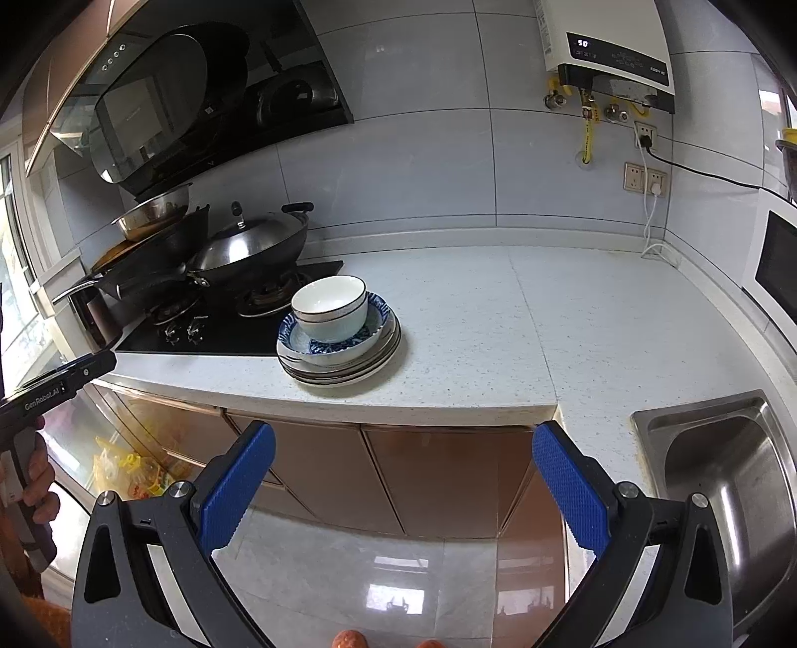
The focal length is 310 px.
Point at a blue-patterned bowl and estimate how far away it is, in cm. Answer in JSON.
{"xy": [294, 343], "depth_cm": 44.6}
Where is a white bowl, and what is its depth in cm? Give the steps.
Location: (330, 298)
Opposite edges: (293, 310), (365, 286)
Apparent size = √((365 − 293)² + (310 − 286)²) = 76 px
Actual size ≈ 11.0 cm
Distance = focal length × actual size ÷ apparent size = 310 × 11.0 ÷ 76 = 44.9 cm
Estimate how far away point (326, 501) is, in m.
0.731
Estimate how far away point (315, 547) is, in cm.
89.6
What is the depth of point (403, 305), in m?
0.596
